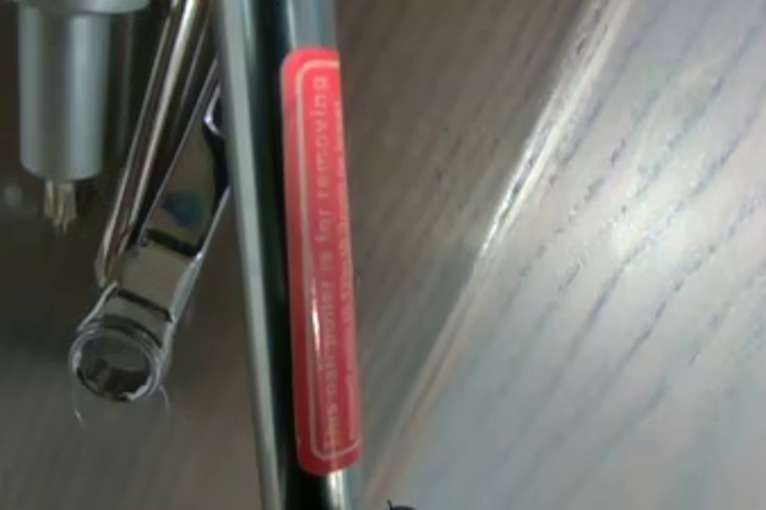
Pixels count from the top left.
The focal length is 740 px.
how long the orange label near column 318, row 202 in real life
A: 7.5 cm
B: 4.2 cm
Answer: B
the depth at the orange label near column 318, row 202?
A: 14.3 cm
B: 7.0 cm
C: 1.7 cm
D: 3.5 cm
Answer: B
